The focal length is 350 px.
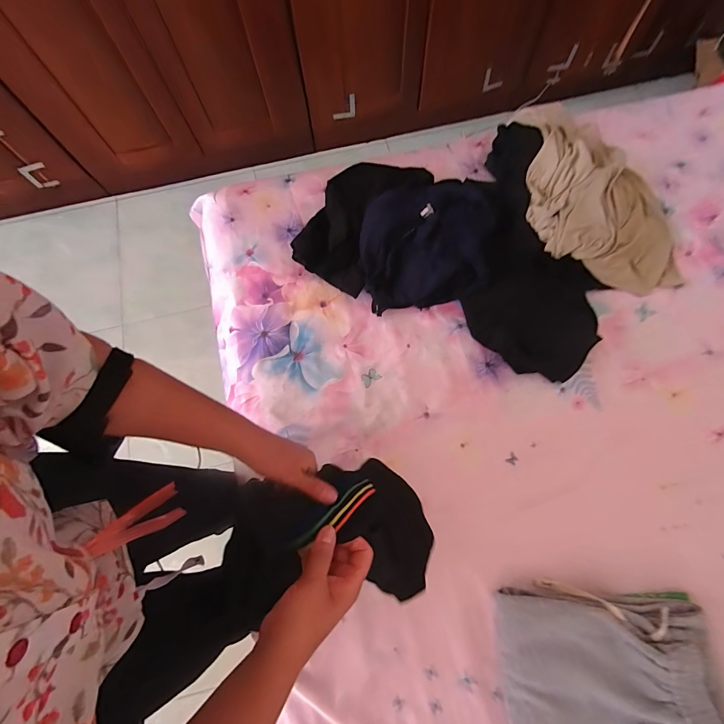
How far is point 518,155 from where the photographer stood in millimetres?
812

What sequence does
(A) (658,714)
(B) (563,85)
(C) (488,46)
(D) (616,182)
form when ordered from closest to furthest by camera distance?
1. (A) (658,714)
2. (D) (616,182)
3. (C) (488,46)
4. (B) (563,85)

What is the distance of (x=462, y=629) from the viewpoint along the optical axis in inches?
22.75

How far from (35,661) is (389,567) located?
31.1 cm

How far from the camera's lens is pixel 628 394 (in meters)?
0.703

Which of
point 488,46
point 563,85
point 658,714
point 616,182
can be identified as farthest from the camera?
point 563,85

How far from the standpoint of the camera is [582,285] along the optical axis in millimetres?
735

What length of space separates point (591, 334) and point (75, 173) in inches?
69.38

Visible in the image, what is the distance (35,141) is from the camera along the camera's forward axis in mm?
1190

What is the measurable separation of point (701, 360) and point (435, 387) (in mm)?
540

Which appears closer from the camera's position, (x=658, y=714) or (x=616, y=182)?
(x=658, y=714)

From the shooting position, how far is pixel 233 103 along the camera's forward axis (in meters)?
1.371

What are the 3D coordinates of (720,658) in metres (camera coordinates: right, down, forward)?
(0.594, 0.491, 0.582)

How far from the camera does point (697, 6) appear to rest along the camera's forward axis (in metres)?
1.476

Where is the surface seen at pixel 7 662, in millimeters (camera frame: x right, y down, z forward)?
(-176, 149, 175)

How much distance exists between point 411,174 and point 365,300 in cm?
30.8

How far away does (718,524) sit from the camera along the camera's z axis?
0.607 m

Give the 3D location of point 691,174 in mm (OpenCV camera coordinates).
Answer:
(808, -460, 863)

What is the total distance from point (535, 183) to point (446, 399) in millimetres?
517

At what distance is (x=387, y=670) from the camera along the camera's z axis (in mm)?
563

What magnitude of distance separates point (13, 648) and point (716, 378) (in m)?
1.029

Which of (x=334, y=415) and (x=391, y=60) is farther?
(x=391, y=60)

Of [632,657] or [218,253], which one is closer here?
[632,657]
